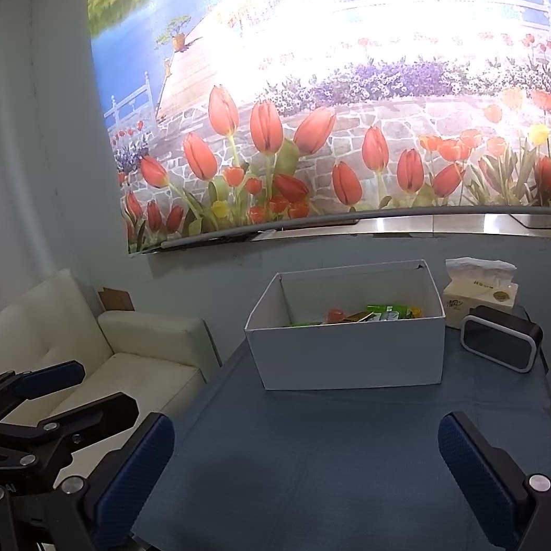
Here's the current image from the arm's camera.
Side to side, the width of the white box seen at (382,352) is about 27.9 cm.
